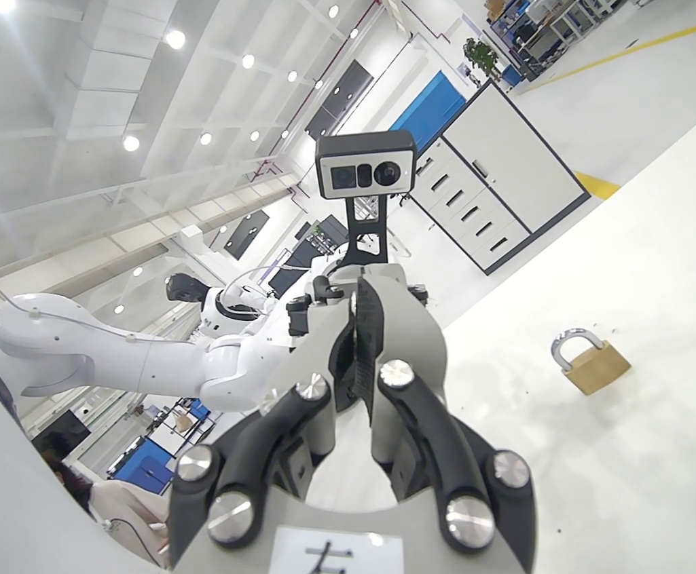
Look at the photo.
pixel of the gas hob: Not in the image.
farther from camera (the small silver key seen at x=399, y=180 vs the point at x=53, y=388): Not in view.
padlock pixel: x=589, y=362
depth of the point at x=505, y=212 (metres): 2.01
desk position in the image: x=647, y=499
distant one of the point at x=114, y=341, the point at x=208, y=66: point at x=208, y=66
